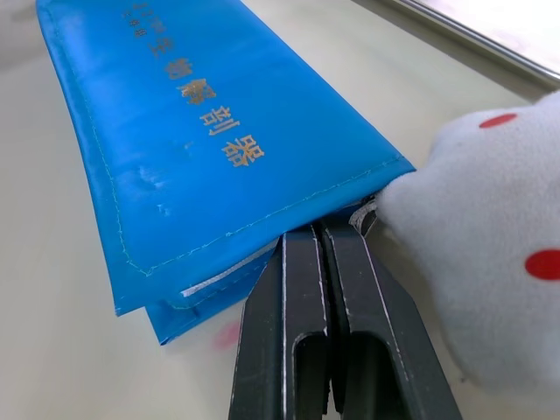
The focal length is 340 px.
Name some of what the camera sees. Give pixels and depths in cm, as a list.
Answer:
- white plush toy (491,253): 6.4 cm

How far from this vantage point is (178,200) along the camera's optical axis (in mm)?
96

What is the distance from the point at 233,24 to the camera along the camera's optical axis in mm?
148

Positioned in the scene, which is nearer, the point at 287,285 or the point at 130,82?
the point at 287,285

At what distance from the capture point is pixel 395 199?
85mm

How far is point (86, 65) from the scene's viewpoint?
142 mm

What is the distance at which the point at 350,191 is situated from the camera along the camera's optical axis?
0.297ft

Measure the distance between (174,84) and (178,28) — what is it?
1.56 inches

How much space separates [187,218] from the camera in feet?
0.303

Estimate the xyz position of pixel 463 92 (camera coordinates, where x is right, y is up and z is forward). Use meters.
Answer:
(0.078, 0.050, 0.146)

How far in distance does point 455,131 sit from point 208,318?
3.18 inches

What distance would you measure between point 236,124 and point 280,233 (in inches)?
1.76

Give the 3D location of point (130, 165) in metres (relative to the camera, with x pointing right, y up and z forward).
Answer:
(-0.047, 0.013, 0.107)

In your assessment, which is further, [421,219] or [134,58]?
[134,58]

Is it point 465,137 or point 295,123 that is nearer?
point 465,137

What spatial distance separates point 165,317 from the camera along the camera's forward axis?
94 mm

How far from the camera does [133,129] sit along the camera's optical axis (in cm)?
11.6
